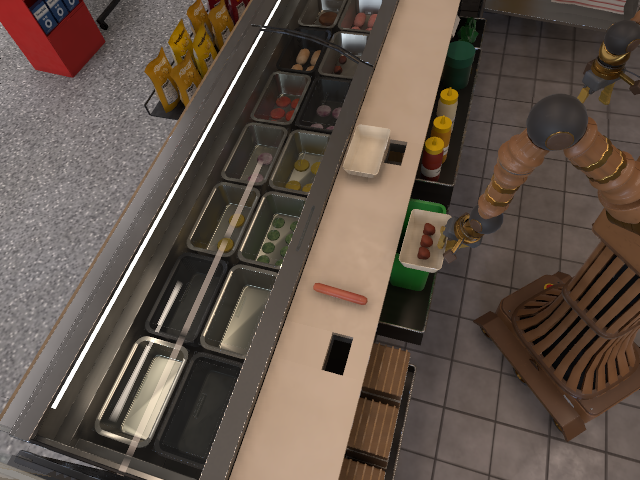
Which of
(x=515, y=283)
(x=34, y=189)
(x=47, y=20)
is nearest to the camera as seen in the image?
(x=515, y=283)

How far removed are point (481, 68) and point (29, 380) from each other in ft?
9.345

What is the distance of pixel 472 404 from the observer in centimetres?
195.8

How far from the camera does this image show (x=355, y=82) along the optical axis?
64.61 inches

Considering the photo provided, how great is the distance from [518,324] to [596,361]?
308 mm

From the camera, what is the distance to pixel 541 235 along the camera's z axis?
2330 mm

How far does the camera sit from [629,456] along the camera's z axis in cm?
180.9

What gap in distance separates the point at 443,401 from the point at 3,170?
9.248ft

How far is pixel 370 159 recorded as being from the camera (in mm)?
1501

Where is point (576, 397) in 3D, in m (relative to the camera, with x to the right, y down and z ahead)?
(0.930, 0.571, 1.740)

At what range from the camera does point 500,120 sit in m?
2.737

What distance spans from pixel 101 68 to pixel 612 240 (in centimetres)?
332.5

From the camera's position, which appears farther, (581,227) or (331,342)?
(581,227)

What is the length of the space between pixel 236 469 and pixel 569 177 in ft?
7.260

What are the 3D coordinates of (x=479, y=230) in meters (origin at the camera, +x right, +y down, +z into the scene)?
(0.350, -0.021, 1.054)

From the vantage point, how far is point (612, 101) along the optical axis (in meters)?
2.731

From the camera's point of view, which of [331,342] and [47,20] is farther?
[47,20]

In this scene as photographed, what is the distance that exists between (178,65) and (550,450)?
201.5 cm

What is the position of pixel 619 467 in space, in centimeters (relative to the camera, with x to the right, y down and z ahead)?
(111.9, 85.0, 179.4)

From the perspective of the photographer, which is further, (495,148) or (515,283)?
(495,148)

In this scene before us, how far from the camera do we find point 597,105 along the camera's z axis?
2.726 metres

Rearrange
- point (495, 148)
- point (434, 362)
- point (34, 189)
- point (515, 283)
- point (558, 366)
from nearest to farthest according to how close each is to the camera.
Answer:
point (558, 366) < point (434, 362) < point (515, 283) < point (495, 148) < point (34, 189)

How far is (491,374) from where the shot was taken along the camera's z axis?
2013mm
